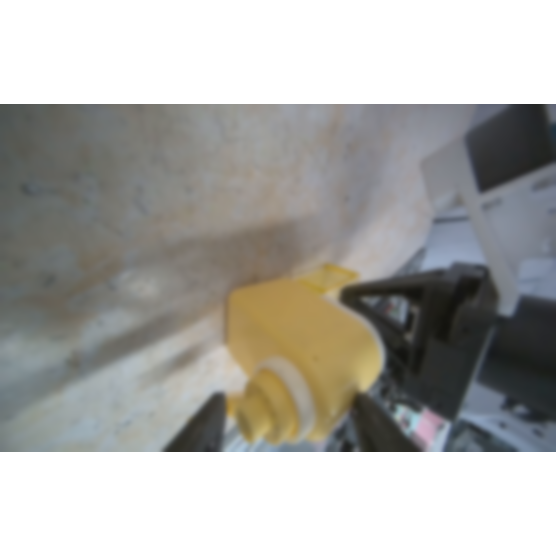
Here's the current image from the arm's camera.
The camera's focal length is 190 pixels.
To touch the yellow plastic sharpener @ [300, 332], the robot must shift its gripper 0.9 cm right, 2.7 cm up and 0.9 cm forward.
